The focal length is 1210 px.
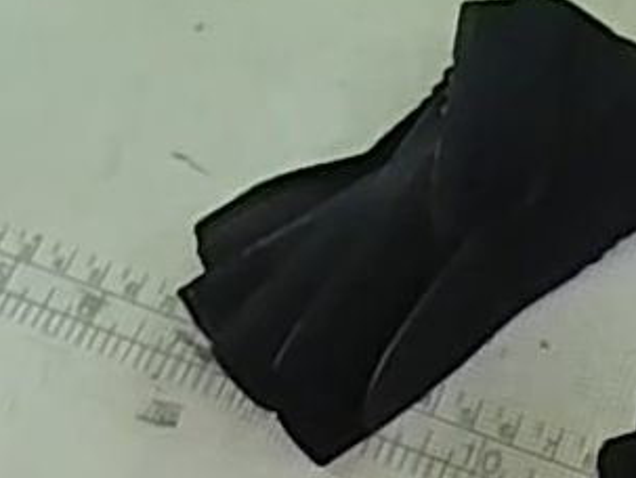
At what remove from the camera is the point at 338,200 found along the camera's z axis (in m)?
0.28

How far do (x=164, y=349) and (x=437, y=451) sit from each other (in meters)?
0.07

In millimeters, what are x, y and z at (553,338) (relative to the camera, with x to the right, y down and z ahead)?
(56, 24, 283)

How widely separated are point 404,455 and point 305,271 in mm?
49

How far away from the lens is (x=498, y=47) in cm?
28.6

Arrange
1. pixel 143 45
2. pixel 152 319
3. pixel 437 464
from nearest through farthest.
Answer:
pixel 437 464 → pixel 152 319 → pixel 143 45

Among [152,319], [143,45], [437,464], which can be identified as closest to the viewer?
[437,464]

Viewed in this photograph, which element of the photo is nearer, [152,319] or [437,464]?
[437,464]

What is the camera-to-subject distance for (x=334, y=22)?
0.33 metres

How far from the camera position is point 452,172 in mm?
276

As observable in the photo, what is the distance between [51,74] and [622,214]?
0.512 ft

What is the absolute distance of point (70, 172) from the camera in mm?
323

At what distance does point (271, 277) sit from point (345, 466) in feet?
0.15

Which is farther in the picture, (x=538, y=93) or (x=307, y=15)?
(x=307, y=15)

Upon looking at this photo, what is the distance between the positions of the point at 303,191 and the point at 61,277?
6.8 centimetres

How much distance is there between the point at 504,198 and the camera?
0.27 m

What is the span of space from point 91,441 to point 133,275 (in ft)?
0.14

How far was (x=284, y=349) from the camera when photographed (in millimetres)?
262

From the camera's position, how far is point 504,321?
282 millimetres

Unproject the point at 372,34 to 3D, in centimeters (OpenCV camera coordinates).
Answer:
(1.5, -5.4, 32.7)

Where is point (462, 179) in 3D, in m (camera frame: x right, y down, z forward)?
(0.033, -0.014, 0.275)

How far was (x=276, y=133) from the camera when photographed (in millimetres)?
321

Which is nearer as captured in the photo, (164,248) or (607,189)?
(607,189)
